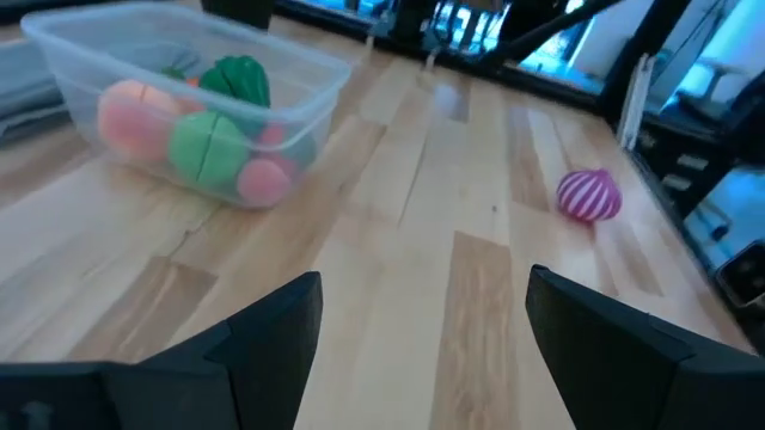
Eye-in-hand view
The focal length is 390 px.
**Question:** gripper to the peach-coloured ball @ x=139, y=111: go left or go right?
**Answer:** left

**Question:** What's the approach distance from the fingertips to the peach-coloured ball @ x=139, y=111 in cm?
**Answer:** 14.1

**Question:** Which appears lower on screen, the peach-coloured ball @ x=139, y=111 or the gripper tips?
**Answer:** the gripper tips

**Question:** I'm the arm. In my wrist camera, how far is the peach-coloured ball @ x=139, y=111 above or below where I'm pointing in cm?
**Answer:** up by 3.8

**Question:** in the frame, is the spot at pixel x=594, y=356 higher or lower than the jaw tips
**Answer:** lower

